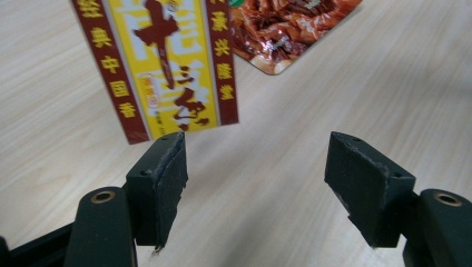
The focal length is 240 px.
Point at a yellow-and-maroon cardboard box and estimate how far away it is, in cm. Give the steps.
Pixel: (159, 41)
Opposite edges: (101, 72), (232, 60)
Span in the image = √((232 − 101)² + (72 − 60)²) = 132 px
True span ≈ 6.6 cm
Distance = focal length × true span ÷ span in the image = 240 × 6.6 ÷ 132 = 12.0 cm
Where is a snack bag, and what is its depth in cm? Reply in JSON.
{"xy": [279, 26], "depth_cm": 24.4}
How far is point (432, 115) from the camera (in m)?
0.19
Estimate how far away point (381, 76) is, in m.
0.21
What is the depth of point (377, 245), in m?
0.07
